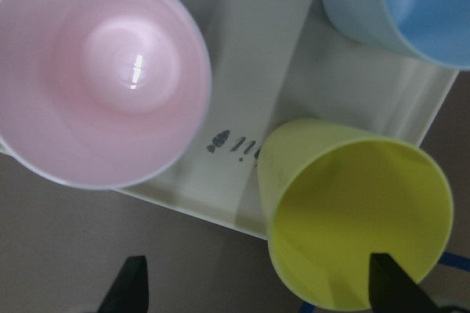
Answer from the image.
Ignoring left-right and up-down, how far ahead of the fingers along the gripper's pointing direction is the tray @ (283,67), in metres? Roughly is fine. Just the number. 0.06
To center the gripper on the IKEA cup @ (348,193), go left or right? right
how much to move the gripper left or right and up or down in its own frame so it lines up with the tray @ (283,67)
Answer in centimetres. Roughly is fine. right by 2, up by 9
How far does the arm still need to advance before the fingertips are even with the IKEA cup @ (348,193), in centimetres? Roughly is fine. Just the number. 5
